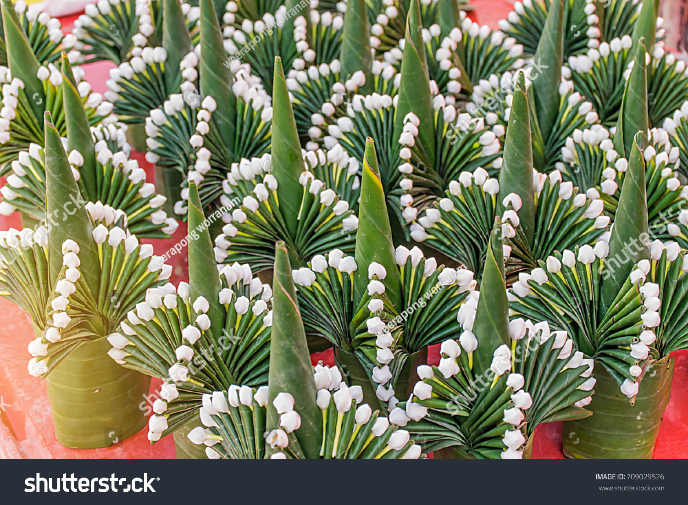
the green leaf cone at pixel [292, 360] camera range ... 66.5 centimeters.
